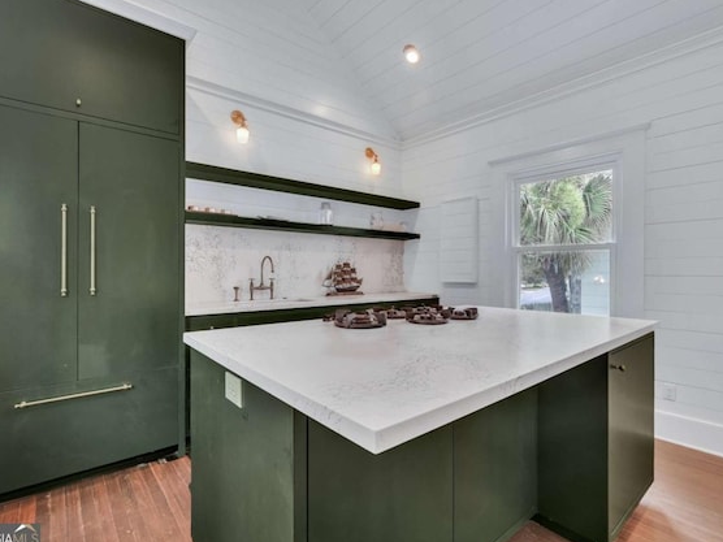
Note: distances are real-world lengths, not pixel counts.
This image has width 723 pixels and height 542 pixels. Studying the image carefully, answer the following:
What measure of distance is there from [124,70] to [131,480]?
2.37m

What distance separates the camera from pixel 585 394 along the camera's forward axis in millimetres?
1517

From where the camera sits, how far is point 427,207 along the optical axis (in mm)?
4366

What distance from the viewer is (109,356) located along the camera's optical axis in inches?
87.4

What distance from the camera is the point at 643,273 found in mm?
2735

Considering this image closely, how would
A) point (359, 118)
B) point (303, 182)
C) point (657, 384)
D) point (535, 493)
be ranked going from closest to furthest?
point (535, 493) < point (657, 384) < point (303, 182) < point (359, 118)

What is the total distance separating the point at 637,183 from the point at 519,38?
1.47 m

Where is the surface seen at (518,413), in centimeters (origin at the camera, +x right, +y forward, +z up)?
(66, 156, -60)

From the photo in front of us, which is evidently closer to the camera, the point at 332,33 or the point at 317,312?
the point at 317,312

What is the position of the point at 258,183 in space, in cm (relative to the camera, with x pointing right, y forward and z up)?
(-89, 332, 75)

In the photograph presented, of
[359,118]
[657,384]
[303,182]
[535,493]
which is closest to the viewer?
[535,493]

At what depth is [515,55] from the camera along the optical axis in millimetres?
3120

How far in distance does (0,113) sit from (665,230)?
4035mm

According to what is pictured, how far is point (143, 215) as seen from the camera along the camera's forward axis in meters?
2.32

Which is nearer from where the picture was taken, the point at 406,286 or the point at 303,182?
the point at 303,182

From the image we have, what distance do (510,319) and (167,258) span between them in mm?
2056

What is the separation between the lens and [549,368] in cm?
102

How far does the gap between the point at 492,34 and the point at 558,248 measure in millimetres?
1863

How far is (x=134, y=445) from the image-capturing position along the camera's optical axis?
2.30 metres

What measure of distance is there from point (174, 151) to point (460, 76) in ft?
8.52

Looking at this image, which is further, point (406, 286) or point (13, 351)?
point (406, 286)

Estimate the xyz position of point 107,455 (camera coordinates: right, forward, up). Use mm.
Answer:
(-1457, 2214, -1062)

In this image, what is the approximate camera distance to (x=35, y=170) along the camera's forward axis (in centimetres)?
200
